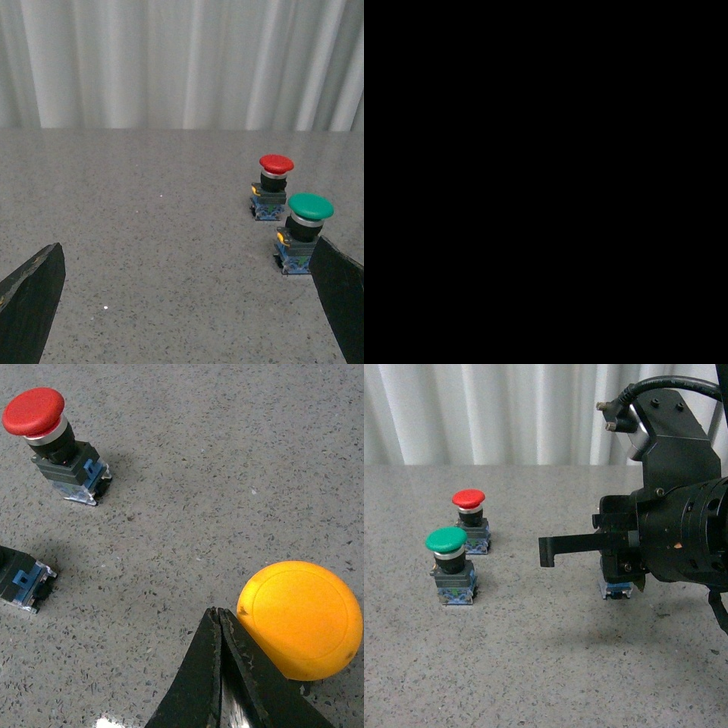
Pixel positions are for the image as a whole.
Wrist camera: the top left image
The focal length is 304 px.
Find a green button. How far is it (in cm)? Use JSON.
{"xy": [309, 208], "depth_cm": 26.8}
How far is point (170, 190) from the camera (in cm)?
44.0
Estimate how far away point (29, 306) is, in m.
0.08
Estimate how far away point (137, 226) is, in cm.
36.3
